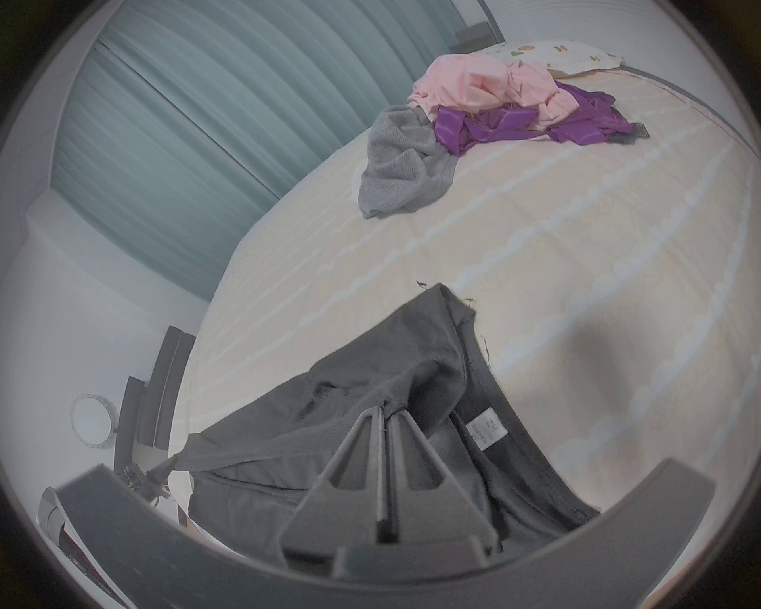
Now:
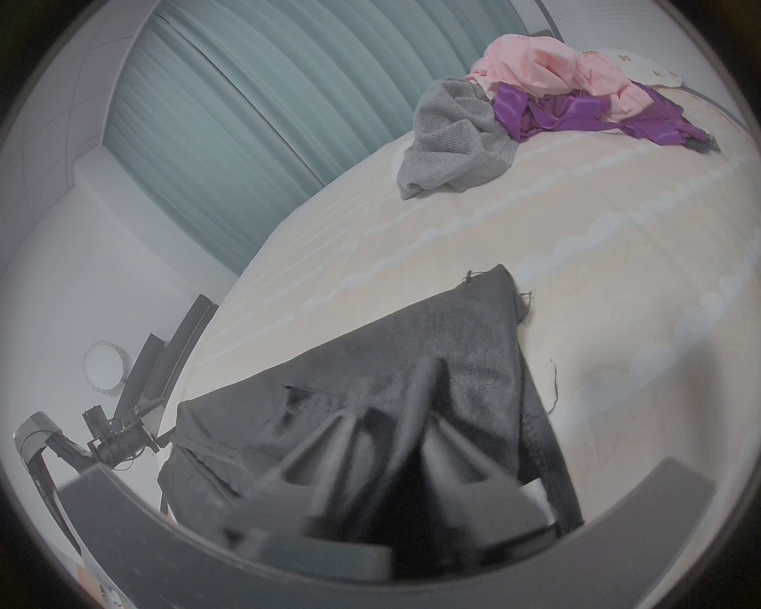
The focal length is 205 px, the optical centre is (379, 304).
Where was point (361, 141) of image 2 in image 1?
[310, 149]
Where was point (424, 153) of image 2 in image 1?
[379, 180]
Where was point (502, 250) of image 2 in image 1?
[447, 263]
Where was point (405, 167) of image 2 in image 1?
[364, 192]
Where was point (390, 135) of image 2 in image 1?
[337, 140]
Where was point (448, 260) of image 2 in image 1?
[410, 275]
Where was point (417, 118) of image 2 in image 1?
[370, 150]
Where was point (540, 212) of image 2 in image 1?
[473, 229]
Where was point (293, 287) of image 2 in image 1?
[282, 308]
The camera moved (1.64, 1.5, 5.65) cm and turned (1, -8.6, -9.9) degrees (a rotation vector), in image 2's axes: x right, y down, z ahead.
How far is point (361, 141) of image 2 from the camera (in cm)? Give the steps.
Match in image 1: (310, 149)
Lens distortion: too large to triangulate
Depth ≈ 111.4 cm
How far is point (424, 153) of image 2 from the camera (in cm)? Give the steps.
Match in image 1: (379, 180)
Lens distortion: too large to triangulate
Depth ≈ 21.2 cm
